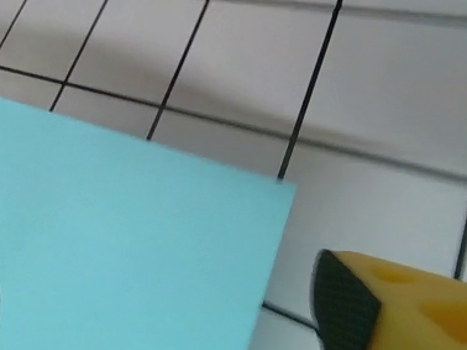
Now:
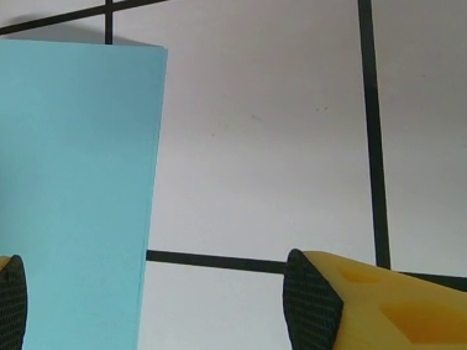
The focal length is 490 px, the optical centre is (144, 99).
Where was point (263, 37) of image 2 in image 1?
[397, 204]
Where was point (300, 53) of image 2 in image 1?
[419, 225]
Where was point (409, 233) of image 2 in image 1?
out of view
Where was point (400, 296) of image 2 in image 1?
on the gripper
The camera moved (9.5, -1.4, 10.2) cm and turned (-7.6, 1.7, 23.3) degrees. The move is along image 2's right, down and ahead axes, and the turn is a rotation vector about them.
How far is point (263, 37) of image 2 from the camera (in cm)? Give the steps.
In image 1: (397, 204)
Lens distortion: small
With the camera's turn undone = (397, 204) rotated by (7.6, -1.7, -23.3) degrees = (385, 36)
Parallax in x = 385 - 263 = 122 px
Pixels from centre = 385 - 144 = 241 px
Depth = (focal length · move right - pixels from centre · move ahead) / parallax = (490 · 9.5 - 241 · 10.2) / 122 = (4655 - 2458.2) / 122 = 2196.8 / 122 = 18.0 cm
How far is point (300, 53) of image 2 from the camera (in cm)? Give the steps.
In image 1: (419, 225)
Lens distortion: small
With the camera's turn undone = (419, 225) rotated by (7.6, -1.7, -23.3) degrees = (412, 46)
Parallax in x = 412 - 300 = 112 px
Pixels from centre = 412 - 144 = 268 px
Depth = (focal length · move right - pixels from centre · move ahead) / parallax = (490 · 9.5 - 268 · 10.2) / 112 = (4655 - 2733.6) / 112 = 1921.4 / 112 = 17.2 cm
